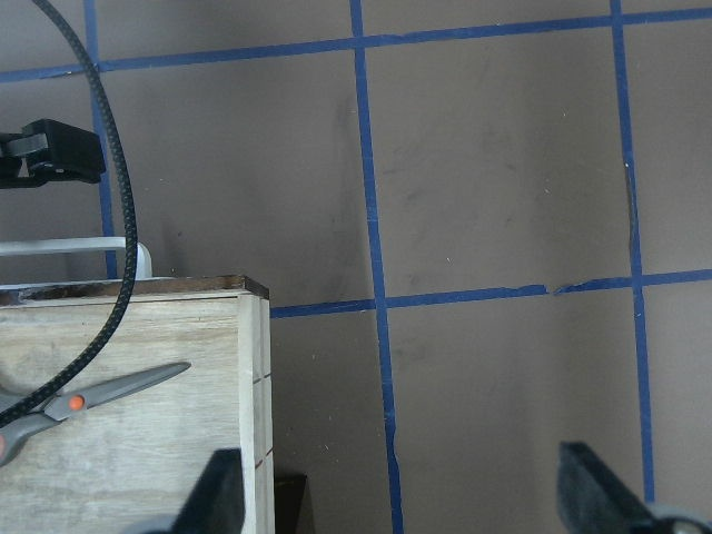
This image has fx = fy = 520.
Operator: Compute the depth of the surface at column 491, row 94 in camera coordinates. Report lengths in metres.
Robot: 0.468m.
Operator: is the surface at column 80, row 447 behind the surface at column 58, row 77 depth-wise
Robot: No.
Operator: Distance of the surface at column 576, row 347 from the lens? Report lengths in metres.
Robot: 0.476m.
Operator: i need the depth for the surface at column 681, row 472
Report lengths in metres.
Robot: 0.480m.
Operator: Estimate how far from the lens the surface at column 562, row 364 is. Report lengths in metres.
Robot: 0.477m.
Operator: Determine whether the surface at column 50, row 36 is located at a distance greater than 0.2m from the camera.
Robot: Yes.
